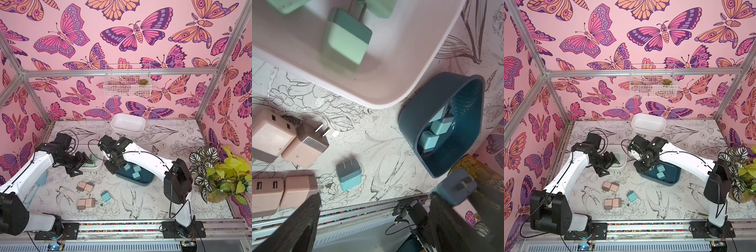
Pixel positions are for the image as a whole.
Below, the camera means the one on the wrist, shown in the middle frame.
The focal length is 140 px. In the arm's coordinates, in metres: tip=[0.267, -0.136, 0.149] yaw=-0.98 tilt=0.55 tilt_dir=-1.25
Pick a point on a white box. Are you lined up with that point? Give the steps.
White box: at (420, 54)
Going straight down, the gripper lands at: (323, 109)
Offset right in the picture ≈ 0.111 m
Offset up in the picture ≈ 0.064 m
Picture right, in the arm's axes = (cos(yaw), sin(yaw)) = (cos(-0.98), sin(-0.98)) = (0.557, -0.830)
Picture up, in the arm's axes = (-sin(yaw), cos(yaw)) = (0.830, 0.557)
Move = offset right × picture right + offset up × picture up = 0.111 × (0.557, -0.830) + 0.064 × (0.830, 0.557) = (0.115, -0.056) m
Target = tip + move = (0.267, -0.136) + (0.115, -0.056) = (0.382, -0.192) m
Distance to move = √(0.115² + (-0.056)²) = 0.128 m
Lined up (within 0.02 m)? 0.128 ≥ 0.02, so no
